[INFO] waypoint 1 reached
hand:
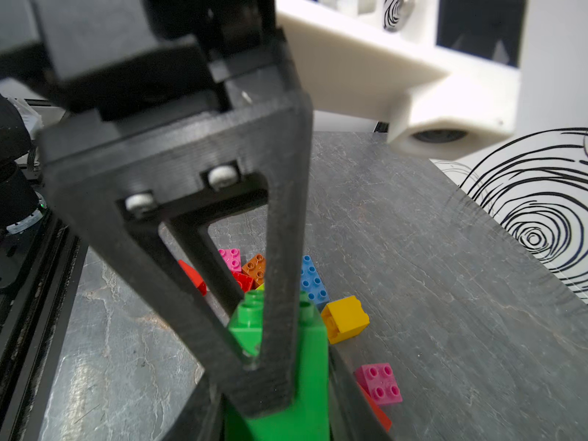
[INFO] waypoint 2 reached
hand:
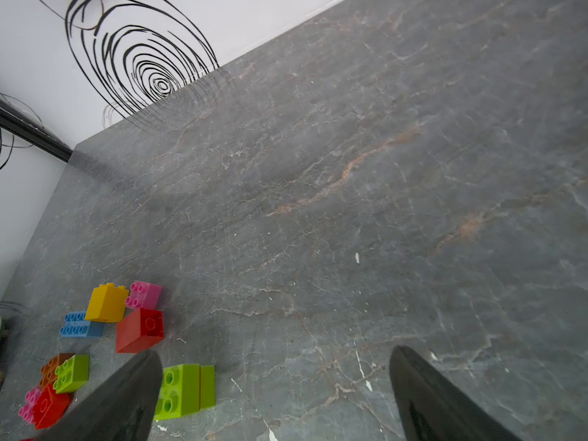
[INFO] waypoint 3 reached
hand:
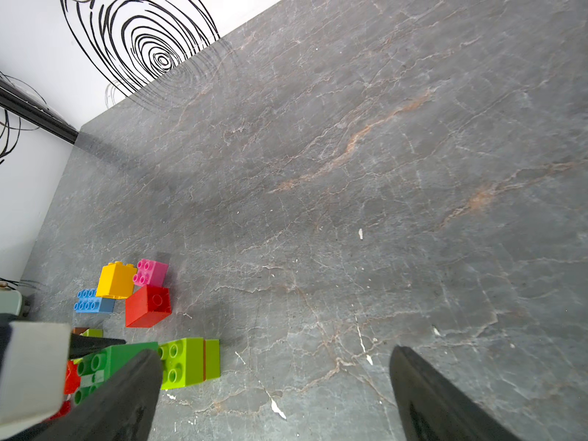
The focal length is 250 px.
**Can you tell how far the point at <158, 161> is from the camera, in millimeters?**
Roughly 408 mm from the viewpoint.

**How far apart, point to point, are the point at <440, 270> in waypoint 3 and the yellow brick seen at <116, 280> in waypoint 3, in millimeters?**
It's about 365 mm.

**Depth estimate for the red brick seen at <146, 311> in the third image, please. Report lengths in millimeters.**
258 mm or so.

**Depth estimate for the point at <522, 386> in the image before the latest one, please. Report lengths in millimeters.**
It's roughly 157 mm from the lens.

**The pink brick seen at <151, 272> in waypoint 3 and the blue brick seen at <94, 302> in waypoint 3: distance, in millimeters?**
Best guess: 113 mm.

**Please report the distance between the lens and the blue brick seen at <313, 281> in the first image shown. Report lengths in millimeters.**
304 mm.

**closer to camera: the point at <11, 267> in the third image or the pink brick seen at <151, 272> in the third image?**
The nearer one is the pink brick seen at <151, 272> in the third image.

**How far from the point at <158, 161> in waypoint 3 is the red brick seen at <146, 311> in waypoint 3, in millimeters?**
They're about 251 mm apart.

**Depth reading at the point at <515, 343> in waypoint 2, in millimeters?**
165 mm from the camera.

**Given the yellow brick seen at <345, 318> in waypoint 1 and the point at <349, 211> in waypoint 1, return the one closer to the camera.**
Going with the yellow brick seen at <345, 318> in waypoint 1.

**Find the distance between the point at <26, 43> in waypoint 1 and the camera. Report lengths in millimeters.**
Close to 41 mm.

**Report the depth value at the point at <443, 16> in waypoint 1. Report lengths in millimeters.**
64 mm, roughly.

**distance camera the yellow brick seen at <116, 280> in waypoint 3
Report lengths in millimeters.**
Close to 311 mm.

